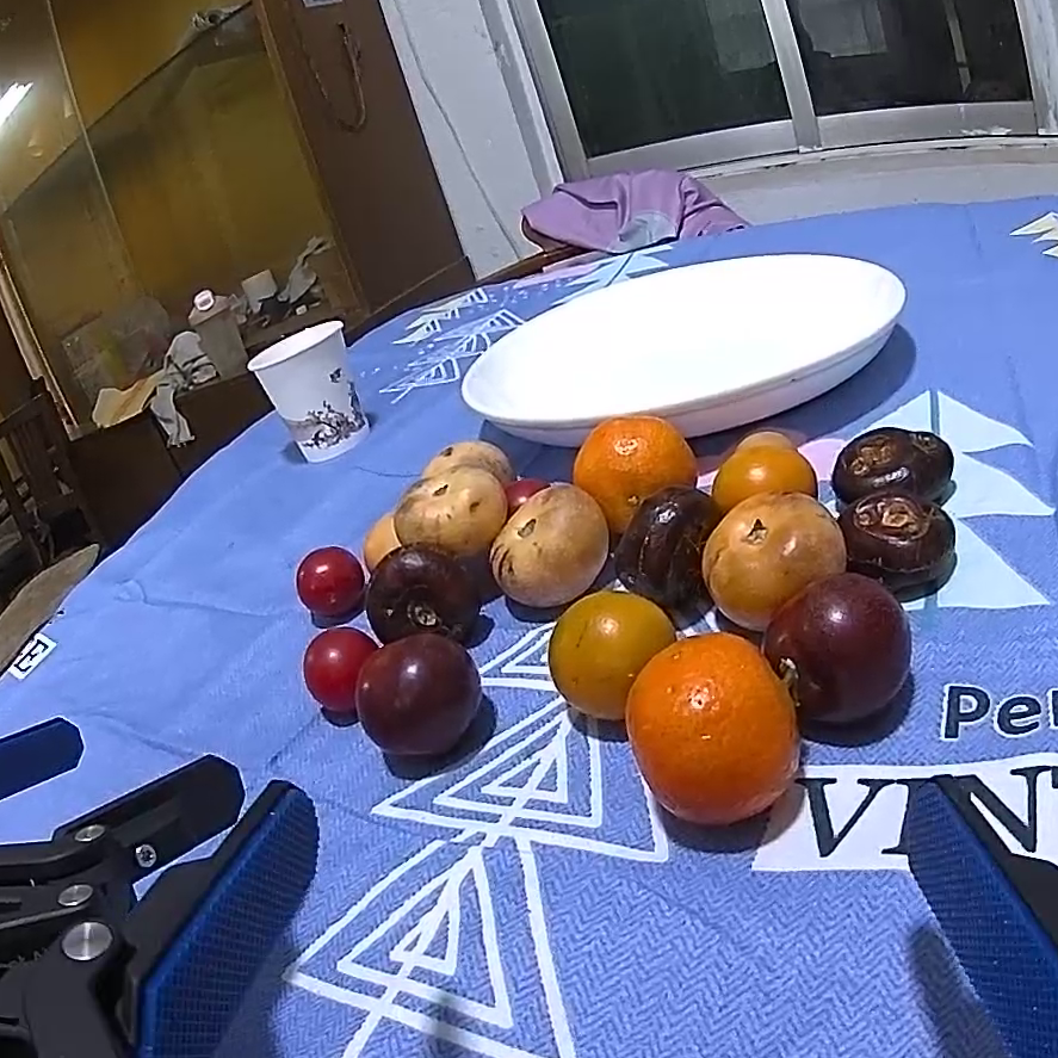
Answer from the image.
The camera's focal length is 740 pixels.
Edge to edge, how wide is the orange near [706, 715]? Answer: Roughly 0.038 meters.
